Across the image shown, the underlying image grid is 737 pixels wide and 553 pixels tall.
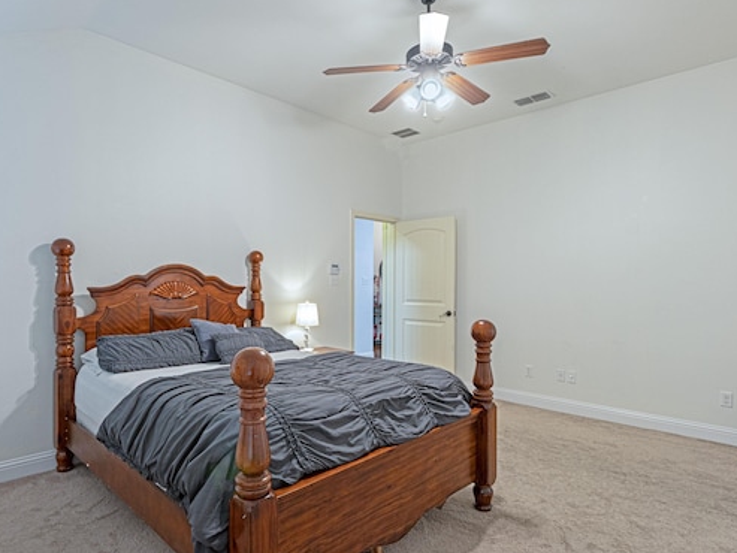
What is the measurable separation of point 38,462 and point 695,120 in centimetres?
553

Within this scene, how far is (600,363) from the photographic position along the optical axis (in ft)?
14.4

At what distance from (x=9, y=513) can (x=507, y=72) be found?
4525mm

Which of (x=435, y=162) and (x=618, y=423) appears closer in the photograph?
(x=618, y=423)

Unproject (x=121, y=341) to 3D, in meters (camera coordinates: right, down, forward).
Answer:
(-1.57, 0.41, 2.75)

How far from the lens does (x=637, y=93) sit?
4.24 m

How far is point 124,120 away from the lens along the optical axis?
325 centimetres

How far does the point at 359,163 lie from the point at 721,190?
10.6 ft

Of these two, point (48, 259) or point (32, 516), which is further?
point (48, 259)

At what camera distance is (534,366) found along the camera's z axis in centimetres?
475

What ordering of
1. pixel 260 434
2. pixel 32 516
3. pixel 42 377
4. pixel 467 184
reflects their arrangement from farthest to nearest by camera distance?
pixel 467 184 > pixel 42 377 > pixel 32 516 > pixel 260 434

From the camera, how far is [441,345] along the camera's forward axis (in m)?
5.32

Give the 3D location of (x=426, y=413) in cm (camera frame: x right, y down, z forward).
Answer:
(27, 66, 222)

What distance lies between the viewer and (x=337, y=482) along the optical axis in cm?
168

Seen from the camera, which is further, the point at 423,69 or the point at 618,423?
the point at 618,423

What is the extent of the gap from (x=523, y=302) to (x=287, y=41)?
3.32m

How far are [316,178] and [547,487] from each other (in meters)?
3.40

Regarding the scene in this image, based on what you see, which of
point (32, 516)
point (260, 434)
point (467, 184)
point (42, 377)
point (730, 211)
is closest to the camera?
point (260, 434)

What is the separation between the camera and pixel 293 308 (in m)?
4.45

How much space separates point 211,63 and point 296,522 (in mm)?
3419

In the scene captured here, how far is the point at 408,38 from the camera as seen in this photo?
3.26 meters

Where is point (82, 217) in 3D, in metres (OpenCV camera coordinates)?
(-2.00, -0.41, 3.01)

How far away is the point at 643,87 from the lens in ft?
13.8
